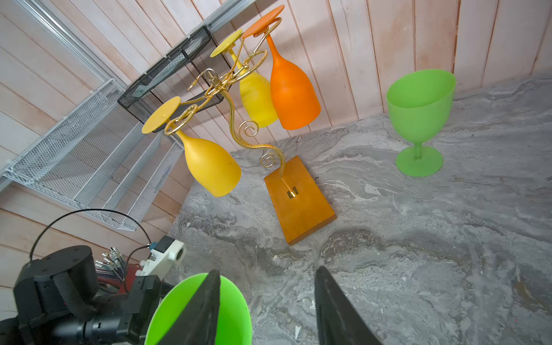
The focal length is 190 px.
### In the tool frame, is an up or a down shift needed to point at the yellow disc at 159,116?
up

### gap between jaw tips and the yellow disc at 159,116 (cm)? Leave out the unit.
29.7

